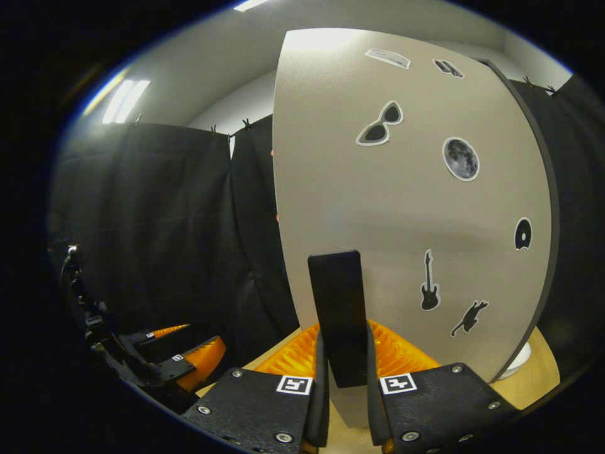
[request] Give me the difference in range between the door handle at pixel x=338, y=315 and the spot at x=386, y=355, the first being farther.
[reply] ~1.4 inches
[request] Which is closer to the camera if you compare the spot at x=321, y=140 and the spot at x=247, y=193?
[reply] the spot at x=321, y=140
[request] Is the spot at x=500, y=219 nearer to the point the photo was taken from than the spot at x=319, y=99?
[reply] yes
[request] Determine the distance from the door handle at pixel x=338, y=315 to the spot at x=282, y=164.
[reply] ~5.3 inches
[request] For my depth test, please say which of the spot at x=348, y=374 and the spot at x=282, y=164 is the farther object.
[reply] the spot at x=282, y=164
